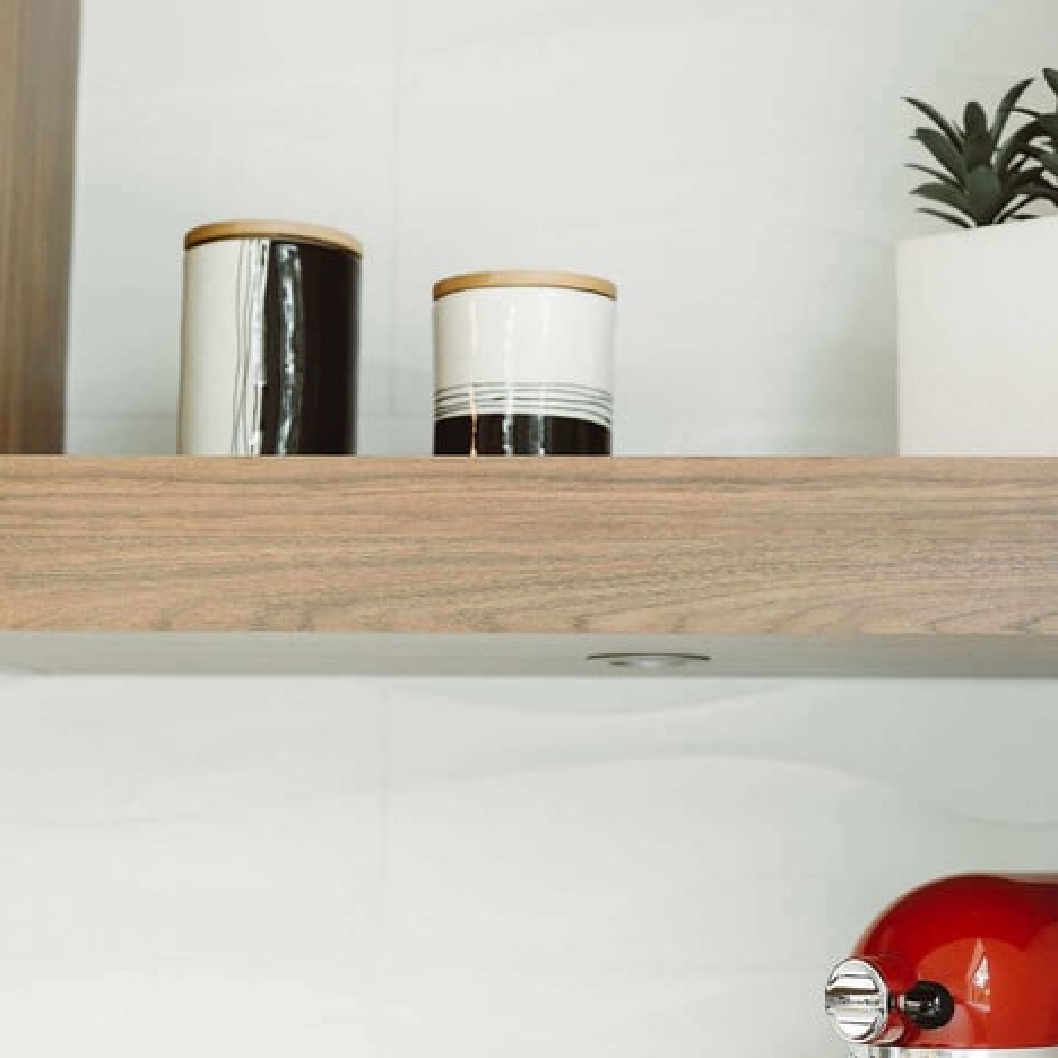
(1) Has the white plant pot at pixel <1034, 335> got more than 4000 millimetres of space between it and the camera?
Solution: No.
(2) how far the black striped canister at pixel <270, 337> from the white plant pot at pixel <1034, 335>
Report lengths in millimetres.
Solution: 342 millimetres or so.
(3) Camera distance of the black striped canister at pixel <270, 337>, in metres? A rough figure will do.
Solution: The depth is 1.69 metres.
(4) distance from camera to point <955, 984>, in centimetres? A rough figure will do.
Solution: The depth is 156 centimetres.
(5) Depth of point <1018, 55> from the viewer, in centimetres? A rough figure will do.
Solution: It's 190 centimetres away.
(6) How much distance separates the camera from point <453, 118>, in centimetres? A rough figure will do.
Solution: About 191 centimetres.
